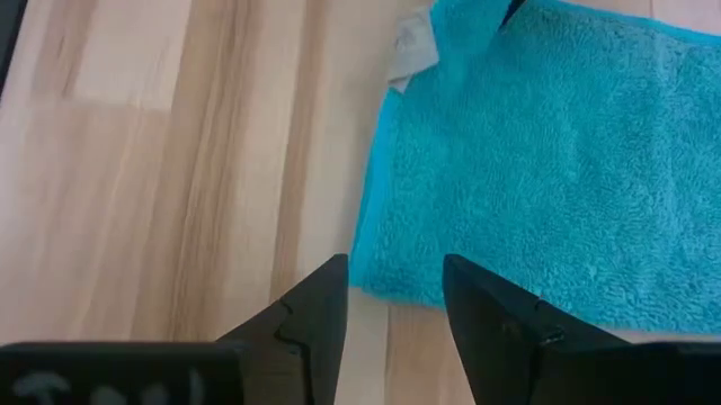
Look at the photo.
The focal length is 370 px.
Relative to the camera, pixel 381,341 sits at a depth of 13 centimeters.
Seen from the camera, pixel 455,294 lies at a depth of 9 centimeters.
The scene depth at pixel 670,275 is 15 centimeters.
Seen from the camera, pixel 305,72 lies at a depth of 14 centimeters.
